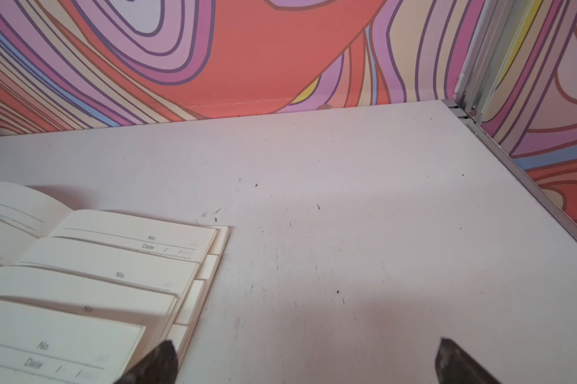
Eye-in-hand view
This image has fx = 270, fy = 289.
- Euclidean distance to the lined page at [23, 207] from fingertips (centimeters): 31.7
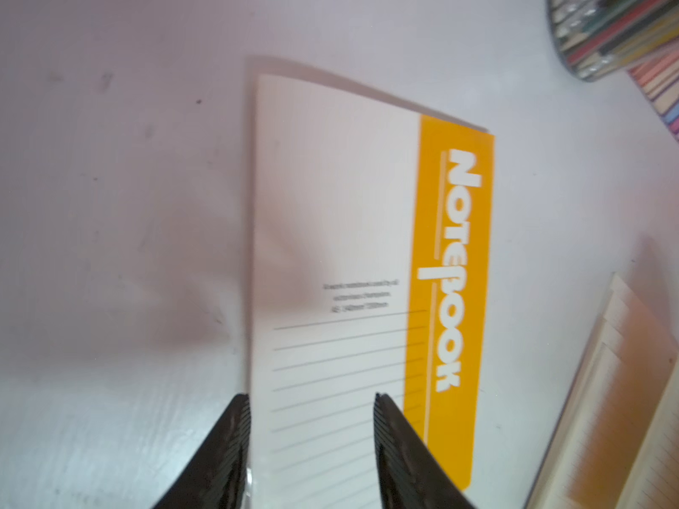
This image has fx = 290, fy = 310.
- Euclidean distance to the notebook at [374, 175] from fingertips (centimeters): 9.9
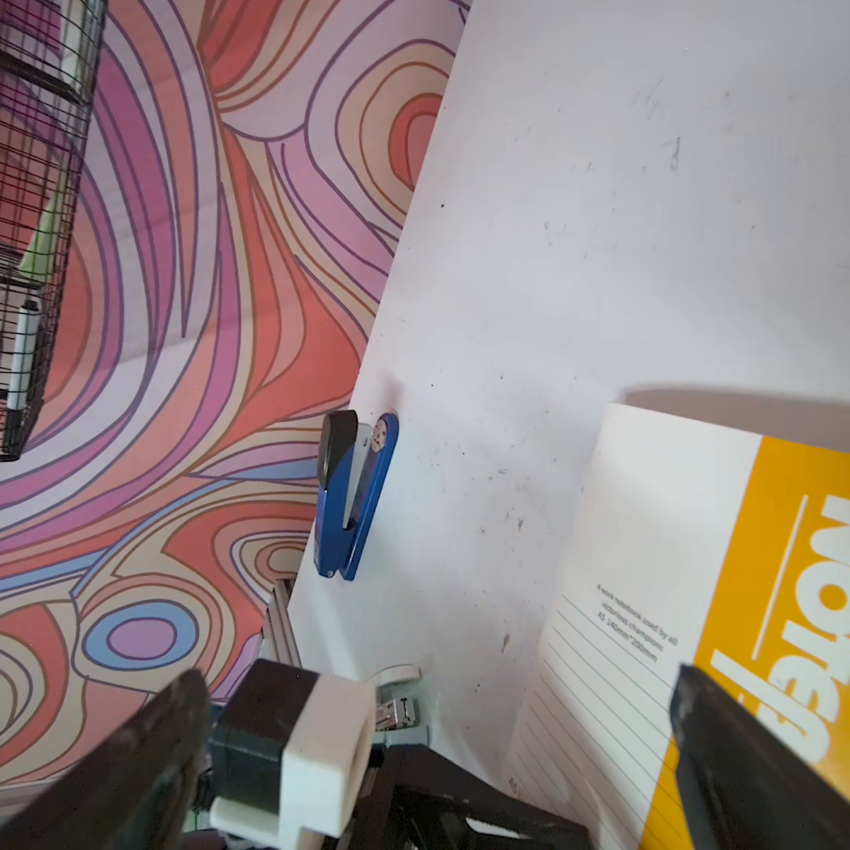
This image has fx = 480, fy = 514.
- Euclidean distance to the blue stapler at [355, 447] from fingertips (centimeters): 33.6
